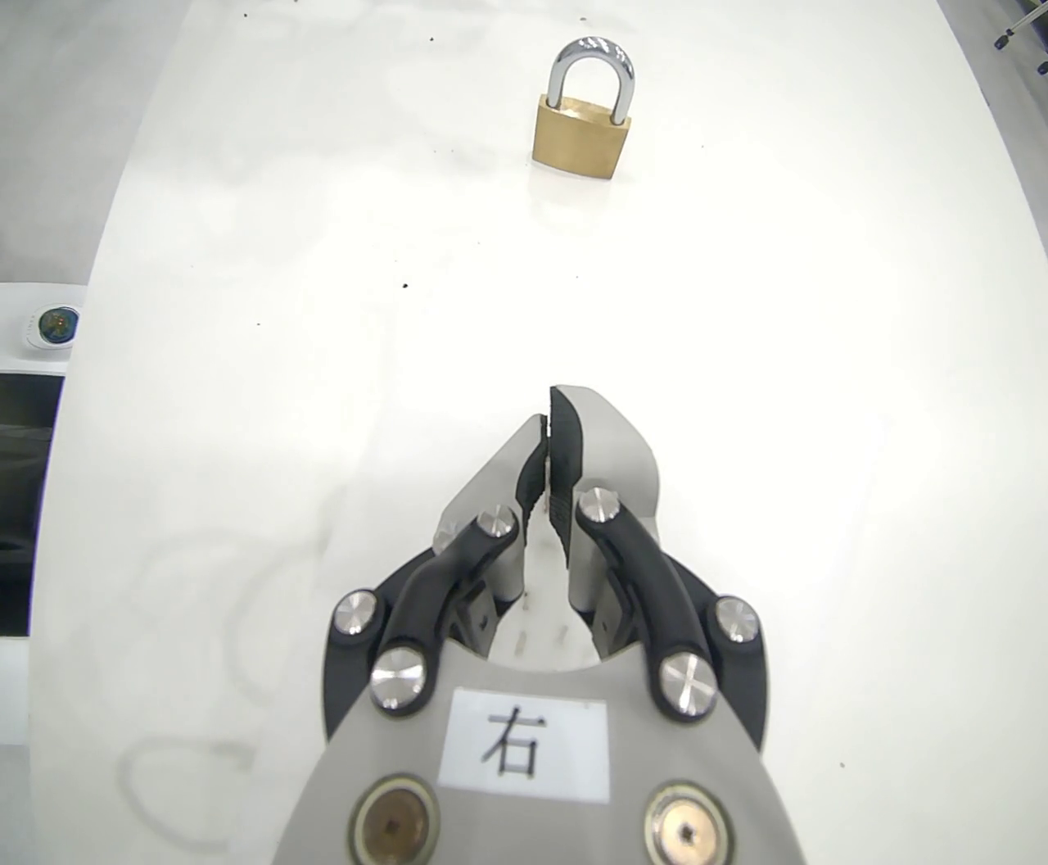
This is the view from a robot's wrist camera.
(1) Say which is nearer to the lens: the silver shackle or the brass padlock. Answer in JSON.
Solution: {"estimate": "silver shackle"}
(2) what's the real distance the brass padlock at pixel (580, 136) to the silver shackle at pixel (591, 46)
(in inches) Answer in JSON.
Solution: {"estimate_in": 1.6}
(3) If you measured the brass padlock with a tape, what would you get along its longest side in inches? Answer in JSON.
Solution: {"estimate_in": 2.3}
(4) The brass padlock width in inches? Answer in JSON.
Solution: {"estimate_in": 1.5}
